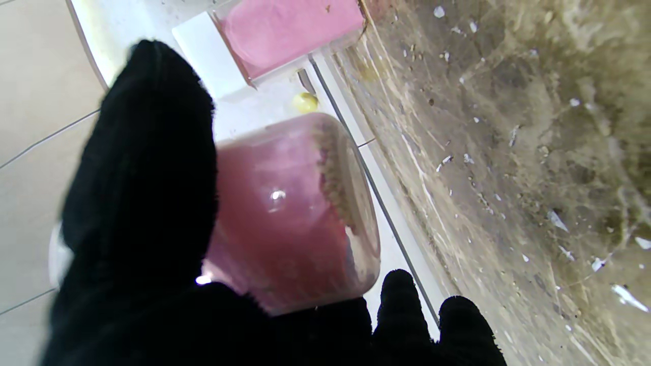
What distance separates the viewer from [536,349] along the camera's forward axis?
0.211 m

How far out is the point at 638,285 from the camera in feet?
0.315

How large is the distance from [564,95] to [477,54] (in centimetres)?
4.2

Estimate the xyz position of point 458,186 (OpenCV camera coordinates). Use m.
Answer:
(0.094, 0.000, 0.202)

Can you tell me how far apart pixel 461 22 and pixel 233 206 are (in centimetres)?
12.1

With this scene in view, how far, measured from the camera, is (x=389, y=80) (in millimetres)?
233

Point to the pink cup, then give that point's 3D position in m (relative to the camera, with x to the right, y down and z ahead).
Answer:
[290,214], at (-0.012, 0.008, 0.085)

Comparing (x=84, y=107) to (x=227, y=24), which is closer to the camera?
(x=227, y=24)

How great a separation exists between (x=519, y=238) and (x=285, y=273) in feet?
0.461

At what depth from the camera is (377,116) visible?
0.334 m

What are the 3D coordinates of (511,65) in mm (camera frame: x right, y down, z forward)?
(69, -46, 104)

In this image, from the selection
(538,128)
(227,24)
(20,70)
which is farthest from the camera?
(20,70)

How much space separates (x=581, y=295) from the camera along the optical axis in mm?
129

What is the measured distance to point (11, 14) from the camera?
473 millimetres

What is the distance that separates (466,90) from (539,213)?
0.069m

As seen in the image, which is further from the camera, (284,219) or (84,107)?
(84,107)

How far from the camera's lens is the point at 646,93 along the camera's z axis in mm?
67

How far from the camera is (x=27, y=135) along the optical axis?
0.475 m
